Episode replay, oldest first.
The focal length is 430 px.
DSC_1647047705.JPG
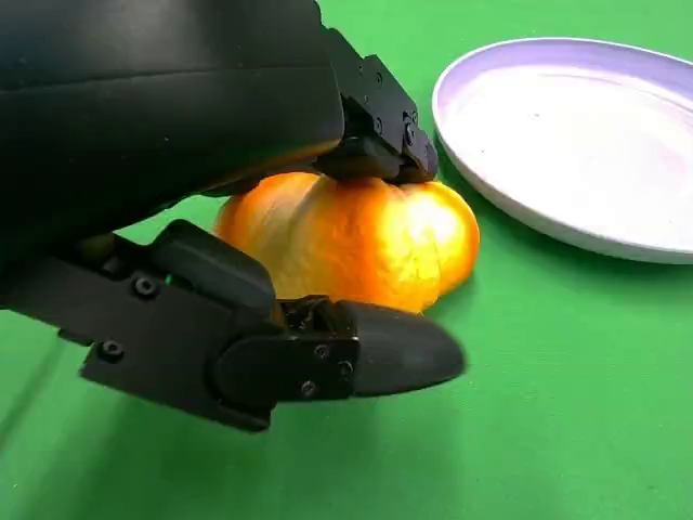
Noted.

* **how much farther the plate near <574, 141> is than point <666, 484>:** 109 mm.
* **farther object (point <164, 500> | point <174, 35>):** Point <164, 500>.
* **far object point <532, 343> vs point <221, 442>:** Point <532, 343>.
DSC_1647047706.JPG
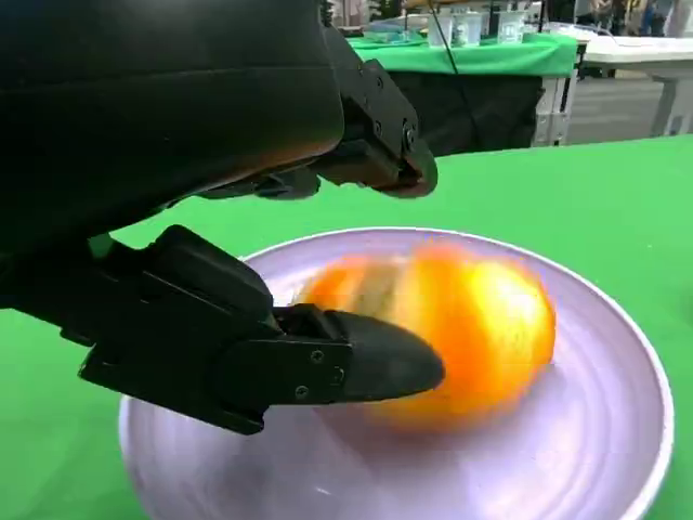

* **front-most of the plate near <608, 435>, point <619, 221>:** The plate near <608, 435>.
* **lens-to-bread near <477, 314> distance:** 140 mm.
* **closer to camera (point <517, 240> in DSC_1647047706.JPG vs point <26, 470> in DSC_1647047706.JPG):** Point <26, 470> in DSC_1647047706.JPG.
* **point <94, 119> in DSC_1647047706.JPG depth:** 56 mm.
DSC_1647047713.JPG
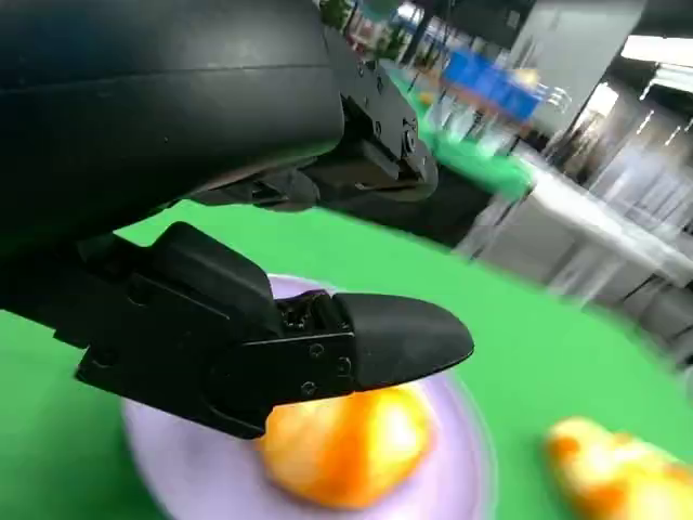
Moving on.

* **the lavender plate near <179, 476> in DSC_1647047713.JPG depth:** 171 mm.
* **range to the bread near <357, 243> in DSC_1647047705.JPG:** 131 mm.
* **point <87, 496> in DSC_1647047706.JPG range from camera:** 143 mm.
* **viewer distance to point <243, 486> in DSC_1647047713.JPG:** 188 mm.
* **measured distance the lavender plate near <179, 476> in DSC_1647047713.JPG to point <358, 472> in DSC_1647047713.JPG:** 74 mm.
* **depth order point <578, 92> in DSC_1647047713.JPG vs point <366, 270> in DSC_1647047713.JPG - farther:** Point <578, 92> in DSC_1647047713.JPG.
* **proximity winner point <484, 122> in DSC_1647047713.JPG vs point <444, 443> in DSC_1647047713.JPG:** Point <444, 443> in DSC_1647047713.JPG.
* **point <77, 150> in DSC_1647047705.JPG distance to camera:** 55 mm.
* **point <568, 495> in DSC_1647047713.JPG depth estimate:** 271 mm.
